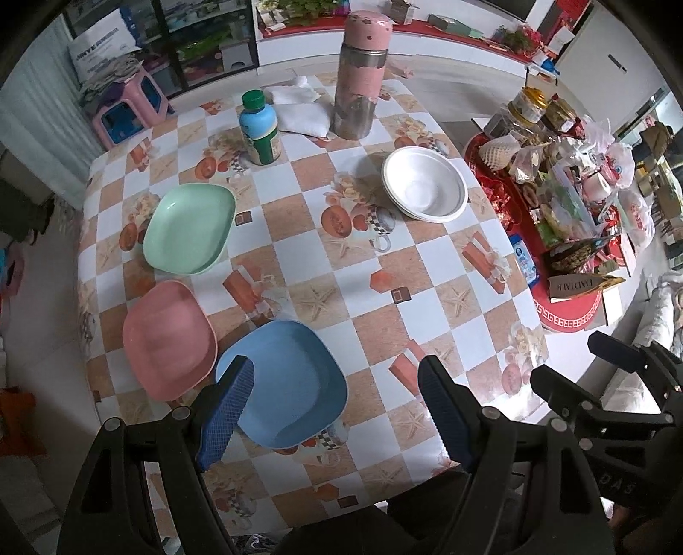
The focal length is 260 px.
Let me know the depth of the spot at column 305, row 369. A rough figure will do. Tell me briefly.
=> Close to 12in.
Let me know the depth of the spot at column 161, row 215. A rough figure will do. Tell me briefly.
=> Close to 12in.
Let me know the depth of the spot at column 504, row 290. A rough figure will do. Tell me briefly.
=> Close to 14in.
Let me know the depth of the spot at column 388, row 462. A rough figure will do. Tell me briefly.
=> Close to 11in.
